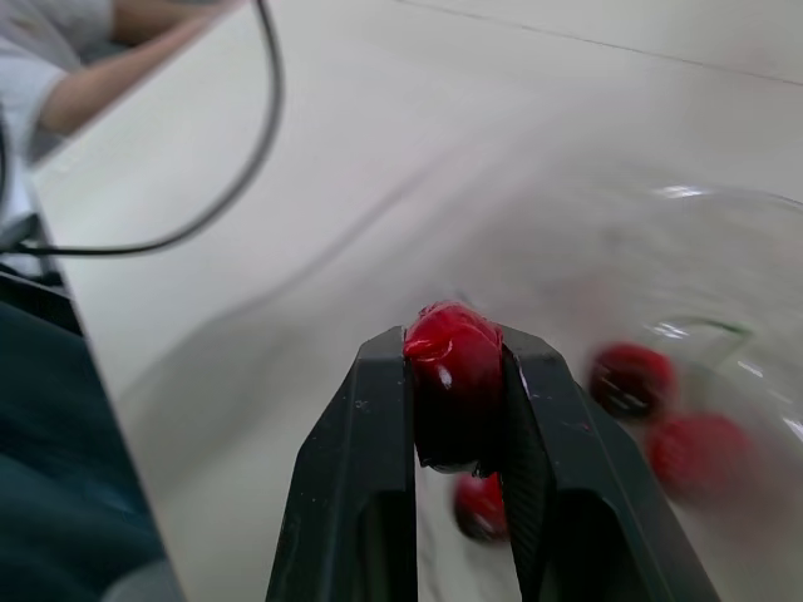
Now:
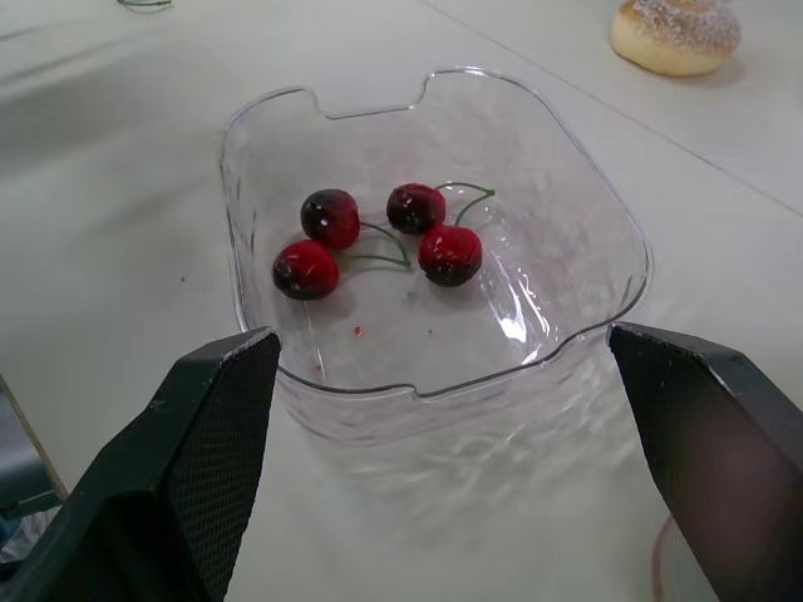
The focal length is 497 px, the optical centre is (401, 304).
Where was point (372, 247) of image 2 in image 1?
hidden
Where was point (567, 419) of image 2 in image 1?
out of view
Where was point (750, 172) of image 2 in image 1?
out of view
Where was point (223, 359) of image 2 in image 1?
on the gripper
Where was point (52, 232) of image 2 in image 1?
[216, 443]
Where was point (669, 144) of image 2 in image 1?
out of view
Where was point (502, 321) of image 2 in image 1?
out of view
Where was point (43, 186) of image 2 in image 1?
[207, 384]
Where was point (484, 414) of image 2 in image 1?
out of view
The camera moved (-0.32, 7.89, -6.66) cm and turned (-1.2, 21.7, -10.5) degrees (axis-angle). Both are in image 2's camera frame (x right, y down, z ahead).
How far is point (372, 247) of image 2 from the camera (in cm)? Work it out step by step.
Match in image 1: hidden, so can't triangulate
Depth ≈ 26.3 cm
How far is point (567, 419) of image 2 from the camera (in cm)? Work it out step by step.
Match in image 1: out of view, so can't triangulate
Depth ≈ 21.7 cm
